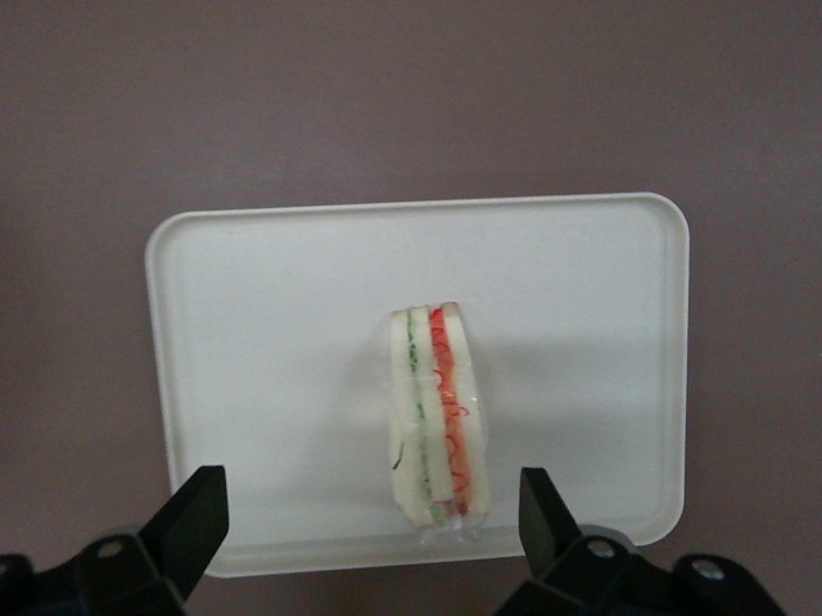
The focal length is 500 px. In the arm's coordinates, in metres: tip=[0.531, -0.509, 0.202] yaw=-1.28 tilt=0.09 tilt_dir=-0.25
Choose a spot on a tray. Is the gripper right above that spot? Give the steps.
Tray: at (272, 300)
Spot straight below the gripper: (383, 362)
Error right in the image ≈ -0.077 m
Error up in the image ≈ 0.046 m
Image right, in the arm's axes = (cos(yaw), sin(yaw)) = (cos(-1.28), sin(-1.28)) = (0.287, -0.958)
Image up, in the arm's axes = (-sin(yaw), cos(yaw)) = (0.958, 0.287)
Move = error right × image right + error up × image up = -0.077 × (0.287, -0.958) + 0.046 × (0.958, 0.287) = (0.022, 0.087) m
Goal = tip + move = (0.531, -0.509) + (0.022, 0.087) = (0.553, -0.422) m
Distance to move = √(0.022² + 0.087²) = 0.090 m
Lined up (within 0.02 m)? 0.090 ≥ 0.02, so no
